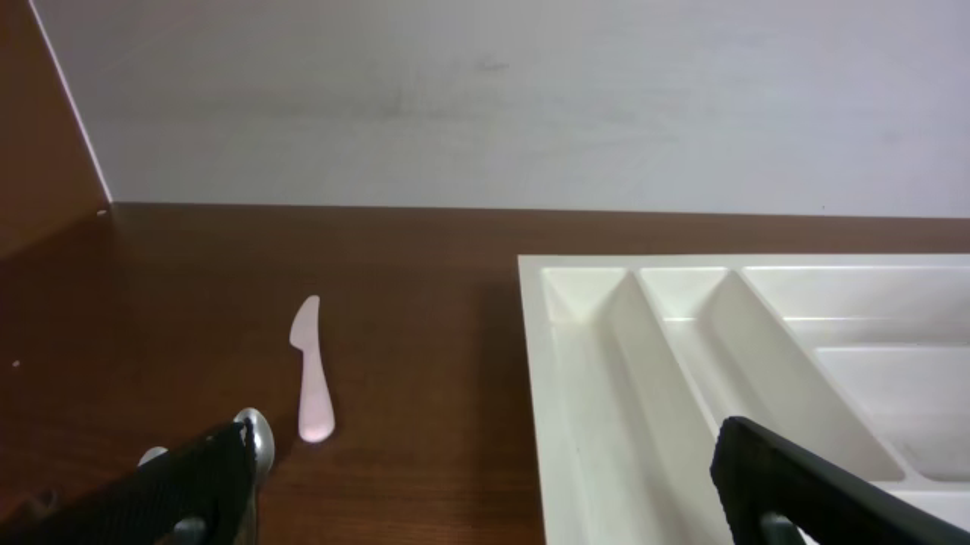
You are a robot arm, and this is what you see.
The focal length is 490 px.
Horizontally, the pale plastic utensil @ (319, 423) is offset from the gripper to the left.
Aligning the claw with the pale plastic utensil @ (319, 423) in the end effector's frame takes 105 millimetres left and 147 millimetres down.
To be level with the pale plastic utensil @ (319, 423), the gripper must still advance 164 millimetres.
